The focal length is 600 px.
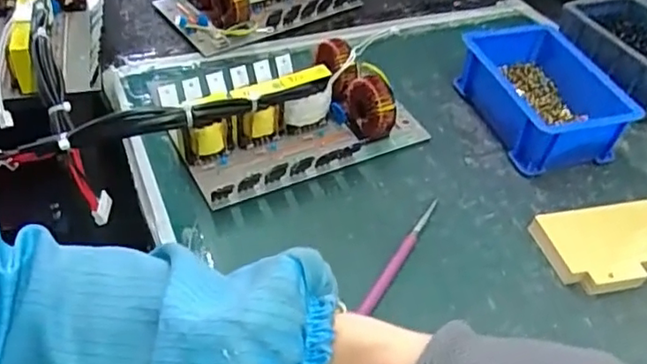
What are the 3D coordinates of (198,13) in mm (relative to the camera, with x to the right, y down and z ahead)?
(-143, -192, 675)

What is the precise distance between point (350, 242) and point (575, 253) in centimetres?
16.4

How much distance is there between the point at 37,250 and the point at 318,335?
15.1 cm

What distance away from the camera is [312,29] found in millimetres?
697

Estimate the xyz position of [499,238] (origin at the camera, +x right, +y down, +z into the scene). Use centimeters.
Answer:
(13.5, 4.4, 47.7)

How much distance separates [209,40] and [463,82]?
0.27m

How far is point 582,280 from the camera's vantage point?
0.45 meters

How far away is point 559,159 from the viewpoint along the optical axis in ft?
1.75

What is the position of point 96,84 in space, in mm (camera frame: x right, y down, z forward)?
(-215, -93, 555)

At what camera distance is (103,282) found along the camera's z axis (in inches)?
10.67

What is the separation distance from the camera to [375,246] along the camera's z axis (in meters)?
0.46

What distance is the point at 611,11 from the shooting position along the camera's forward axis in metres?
0.68

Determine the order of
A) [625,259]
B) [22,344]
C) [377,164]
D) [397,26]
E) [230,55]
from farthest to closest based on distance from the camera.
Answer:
[397,26] > [230,55] > [377,164] > [625,259] > [22,344]

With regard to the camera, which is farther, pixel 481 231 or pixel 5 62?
pixel 5 62

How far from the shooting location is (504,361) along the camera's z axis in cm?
22.7

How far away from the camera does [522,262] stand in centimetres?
46.7

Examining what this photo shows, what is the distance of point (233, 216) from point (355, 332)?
0.25 metres

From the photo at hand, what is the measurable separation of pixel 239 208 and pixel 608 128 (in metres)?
0.31

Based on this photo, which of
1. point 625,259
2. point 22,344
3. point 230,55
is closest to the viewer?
point 22,344

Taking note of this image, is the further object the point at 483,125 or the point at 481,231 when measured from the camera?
the point at 483,125

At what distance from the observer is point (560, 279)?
17.93 inches

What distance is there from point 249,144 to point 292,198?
6.3 centimetres

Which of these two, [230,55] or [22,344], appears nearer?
[22,344]
